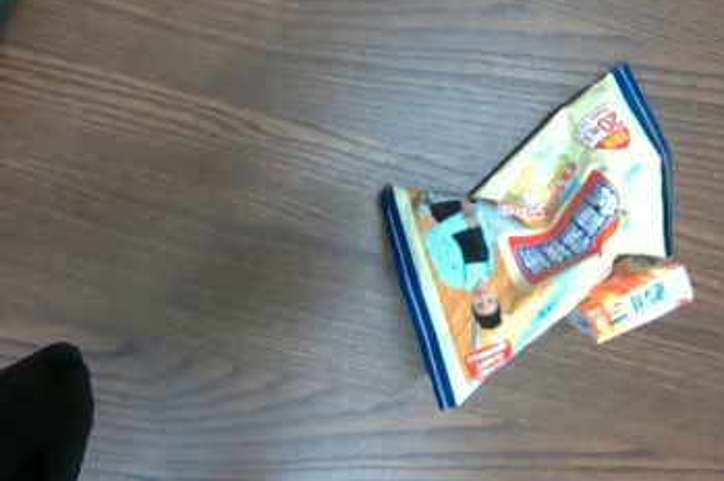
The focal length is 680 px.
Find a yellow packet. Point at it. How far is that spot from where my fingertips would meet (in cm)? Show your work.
Where the fingertips would meet: pixel (428, 385), depth ≈ 9.5 cm
Yellow packet: pixel (507, 249), depth ≈ 42.0 cm
Forward = object depth - fingertip depth = 42.0 - 9.5 = 32.5 cm
Right of the fingertips ≈ 4.6 cm
Down from the fingertips ≈ 3.0 cm
Distance = √(forward² + right² + down²) = √(32.5² + 4.6² + 3.0²) = 33.0 cm
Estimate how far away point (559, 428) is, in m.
0.469
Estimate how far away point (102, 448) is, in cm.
41.9
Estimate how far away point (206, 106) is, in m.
0.437
